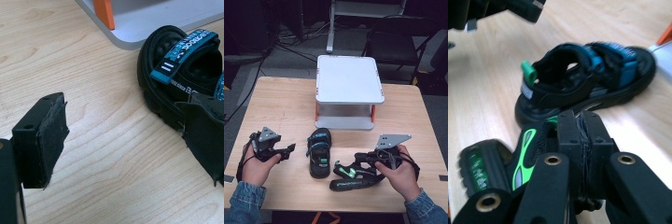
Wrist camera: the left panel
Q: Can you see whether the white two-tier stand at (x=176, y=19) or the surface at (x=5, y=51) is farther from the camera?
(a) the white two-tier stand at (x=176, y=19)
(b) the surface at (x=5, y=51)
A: (a) the white two-tier stand at (x=176, y=19)
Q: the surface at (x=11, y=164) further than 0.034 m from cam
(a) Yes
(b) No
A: (a) Yes
